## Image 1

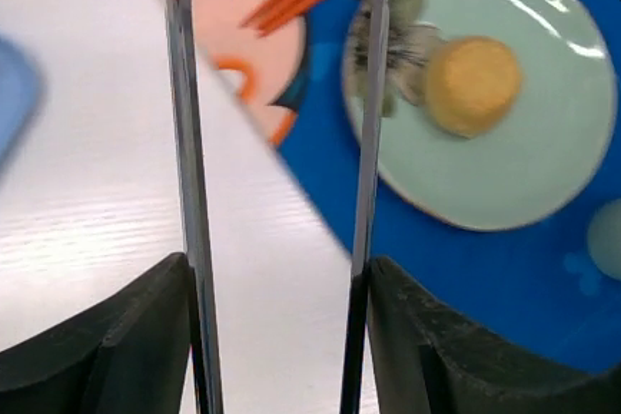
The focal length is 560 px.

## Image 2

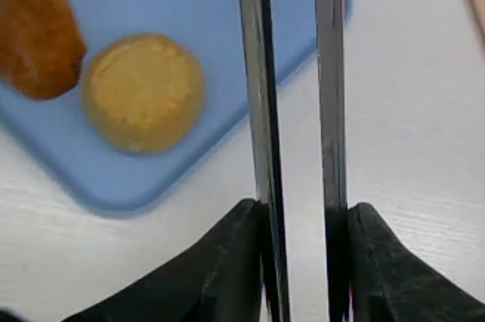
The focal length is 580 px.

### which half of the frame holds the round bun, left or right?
left

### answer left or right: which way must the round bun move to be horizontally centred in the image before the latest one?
left

